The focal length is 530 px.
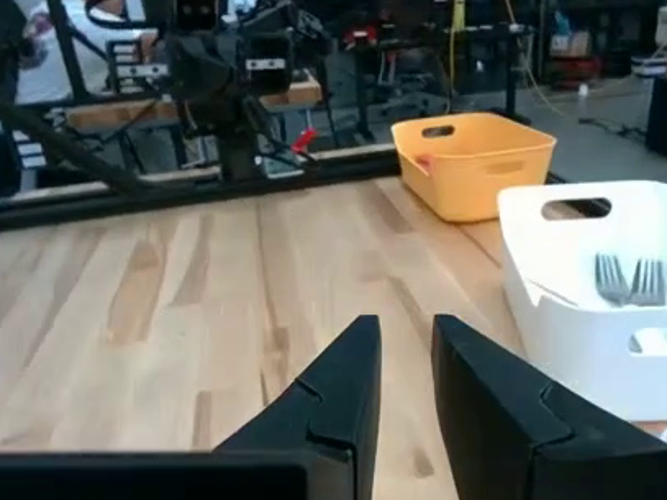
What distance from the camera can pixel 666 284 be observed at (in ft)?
1.241

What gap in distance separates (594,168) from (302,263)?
282.9 centimetres

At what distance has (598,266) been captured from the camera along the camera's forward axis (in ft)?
1.320

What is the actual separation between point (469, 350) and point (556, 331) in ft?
0.747

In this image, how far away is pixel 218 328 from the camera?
39.9 cm

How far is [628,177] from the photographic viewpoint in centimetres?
268.3

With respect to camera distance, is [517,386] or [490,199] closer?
[517,386]

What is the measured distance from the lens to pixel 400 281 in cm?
43.0

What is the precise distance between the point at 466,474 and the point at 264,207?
0.546 meters

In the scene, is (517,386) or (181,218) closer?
(517,386)

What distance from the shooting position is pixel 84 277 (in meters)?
0.497

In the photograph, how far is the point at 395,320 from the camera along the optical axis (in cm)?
38.5

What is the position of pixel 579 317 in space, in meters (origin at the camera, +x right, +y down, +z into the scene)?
(0.130, 0.036, 0.273)

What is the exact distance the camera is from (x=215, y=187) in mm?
672

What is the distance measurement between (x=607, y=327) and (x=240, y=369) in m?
0.225

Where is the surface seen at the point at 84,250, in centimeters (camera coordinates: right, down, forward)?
(-25.3, 0.0, 55.7)

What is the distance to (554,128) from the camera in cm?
355.0

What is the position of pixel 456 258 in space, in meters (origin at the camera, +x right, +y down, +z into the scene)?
(0.107, 0.007, 0.457)

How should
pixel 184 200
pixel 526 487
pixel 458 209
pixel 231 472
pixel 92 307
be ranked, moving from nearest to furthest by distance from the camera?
pixel 231 472 → pixel 526 487 → pixel 92 307 → pixel 458 209 → pixel 184 200

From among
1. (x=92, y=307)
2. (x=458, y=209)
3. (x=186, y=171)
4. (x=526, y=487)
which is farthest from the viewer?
(x=186, y=171)

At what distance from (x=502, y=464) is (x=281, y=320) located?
33.8 cm

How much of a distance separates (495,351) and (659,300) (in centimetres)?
34.1

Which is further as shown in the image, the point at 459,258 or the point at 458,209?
the point at 458,209
